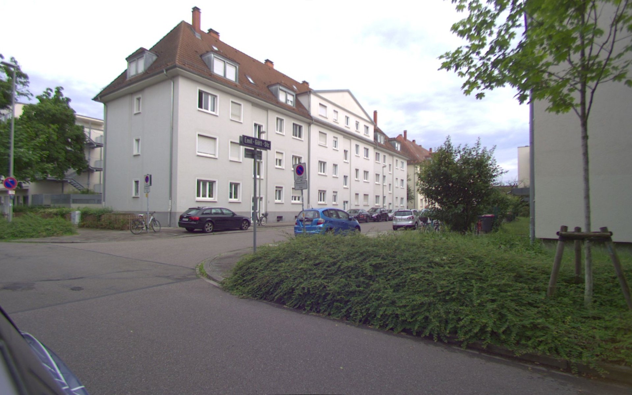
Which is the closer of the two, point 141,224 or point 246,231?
point 141,224

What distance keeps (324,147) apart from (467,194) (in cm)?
2386

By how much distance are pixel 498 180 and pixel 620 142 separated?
14.1ft

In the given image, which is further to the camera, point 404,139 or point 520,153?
point 520,153

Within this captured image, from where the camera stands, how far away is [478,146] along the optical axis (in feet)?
40.6

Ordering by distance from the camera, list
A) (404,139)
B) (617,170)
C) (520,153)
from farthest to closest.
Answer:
(520,153) → (404,139) → (617,170)

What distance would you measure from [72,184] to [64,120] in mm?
14442

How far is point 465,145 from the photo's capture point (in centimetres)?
1287

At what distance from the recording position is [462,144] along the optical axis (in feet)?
42.1

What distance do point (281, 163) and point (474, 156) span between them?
20020 millimetres

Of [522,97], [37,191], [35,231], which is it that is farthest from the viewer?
[37,191]

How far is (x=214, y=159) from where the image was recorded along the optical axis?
2380 centimetres

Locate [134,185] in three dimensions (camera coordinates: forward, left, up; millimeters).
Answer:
(24742, 13328, 818)

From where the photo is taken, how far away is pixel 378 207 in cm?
4809

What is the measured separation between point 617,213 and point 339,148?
1206 inches

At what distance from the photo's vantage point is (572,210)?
31.3ft

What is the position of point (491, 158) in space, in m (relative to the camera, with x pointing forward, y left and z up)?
(12.17, -6.70, 1.36)

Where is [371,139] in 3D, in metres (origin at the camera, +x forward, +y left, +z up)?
(46.20, -8.51, 7.84)

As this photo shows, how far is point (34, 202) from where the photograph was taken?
35.8 m

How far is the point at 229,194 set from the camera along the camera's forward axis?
25.0 m

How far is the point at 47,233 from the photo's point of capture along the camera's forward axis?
51.8ft

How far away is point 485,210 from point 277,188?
19.3 m
